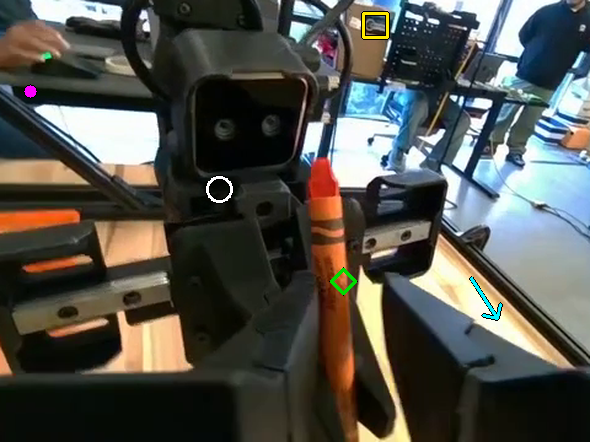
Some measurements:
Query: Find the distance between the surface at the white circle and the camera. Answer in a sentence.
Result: The camera sees the surface at the white circle at a depth of 0.164 m.
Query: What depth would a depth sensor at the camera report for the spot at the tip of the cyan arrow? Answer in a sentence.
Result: In this image, the depth of the spot at the tip of the cyan arrow is roughly 0.531 m.
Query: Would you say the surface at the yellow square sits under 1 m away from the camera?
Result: No
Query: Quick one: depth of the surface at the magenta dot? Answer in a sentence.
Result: Looking through the camera, the surface at the magenta dot is about 0.824 m away.
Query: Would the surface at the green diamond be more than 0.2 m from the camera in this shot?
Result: No
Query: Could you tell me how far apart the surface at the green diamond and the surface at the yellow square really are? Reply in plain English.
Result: Straight-line distance, the surface at the green diamond to the surface at the yellow square: 2.339 m.
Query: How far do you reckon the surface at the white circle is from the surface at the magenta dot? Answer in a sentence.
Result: The vector from the surface at the white circle to the surface at the magenta dot has a length of 0.864 m.
